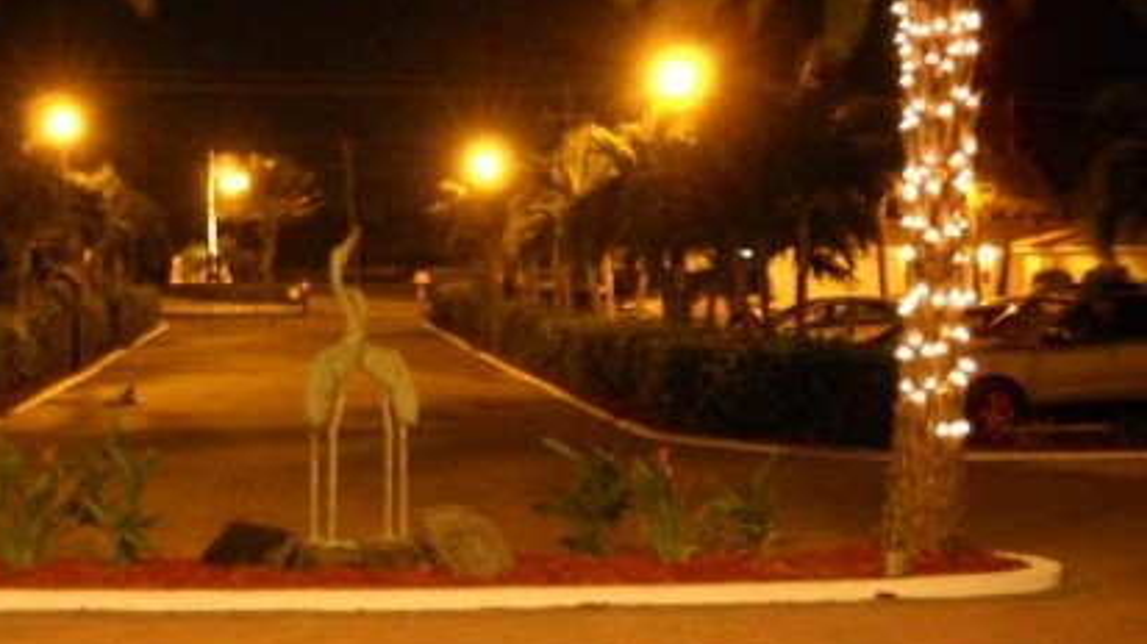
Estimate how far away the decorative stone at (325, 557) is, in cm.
1552.3
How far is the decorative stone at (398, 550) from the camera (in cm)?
1553.1
